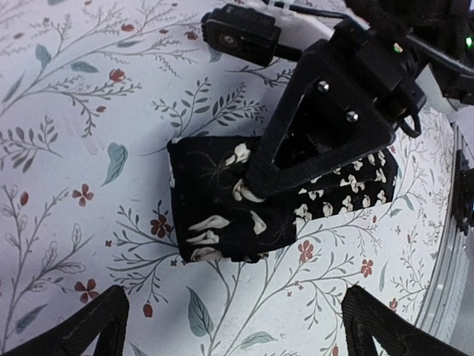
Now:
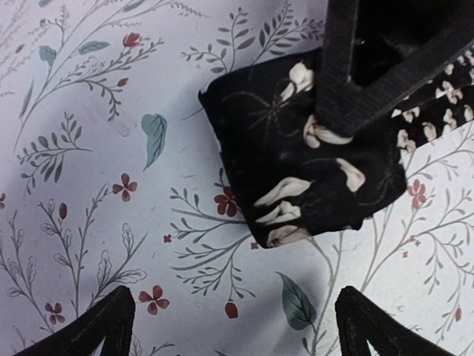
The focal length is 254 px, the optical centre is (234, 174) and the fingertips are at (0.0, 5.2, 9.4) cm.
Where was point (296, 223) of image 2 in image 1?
[215, 246]
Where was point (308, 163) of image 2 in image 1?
[231, 209]
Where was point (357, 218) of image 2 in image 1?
[256, 251]
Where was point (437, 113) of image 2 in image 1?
[338, 197]
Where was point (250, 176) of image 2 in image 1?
[189, 208]
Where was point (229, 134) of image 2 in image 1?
[183, 177]
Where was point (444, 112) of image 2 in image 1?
[344, 197]
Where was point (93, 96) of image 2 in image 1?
[74, 111]
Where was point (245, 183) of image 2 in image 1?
[184, 213]
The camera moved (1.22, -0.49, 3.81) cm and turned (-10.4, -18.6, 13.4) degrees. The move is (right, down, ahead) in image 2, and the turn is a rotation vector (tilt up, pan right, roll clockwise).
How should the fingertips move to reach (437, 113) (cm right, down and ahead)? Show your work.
Match in image 1: (338, 197)
Lens distortion: too large to triangulate
Depth by eye ≈ 11.7 cm
Right of the camera ≈ 12.3 cm
Down from the camera ≈ -3.7 cm
Offset = (right, down, depth) - fingertips = (12.3, -3.7, 11.7) - (0.0, 5.2, 9.4) = (12.3, -8.9, 2.3) cm
Between the fingers? no
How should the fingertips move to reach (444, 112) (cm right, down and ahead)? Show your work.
Match in image 1: (344, 197)
Lens distortion: too large to triangulate
Depth by eye ≈ 11.7 cm
Right of the camera ≈ 13.0 cm
Down from the camera ≈ -3.9 cm
Offset = (right, down, depth) - fingertips = (13.0, -3.9, 11.7) - (0.0, 5.2, 9.4) = (13.0, -9.1, 2.3) cm
Between the fingers? no
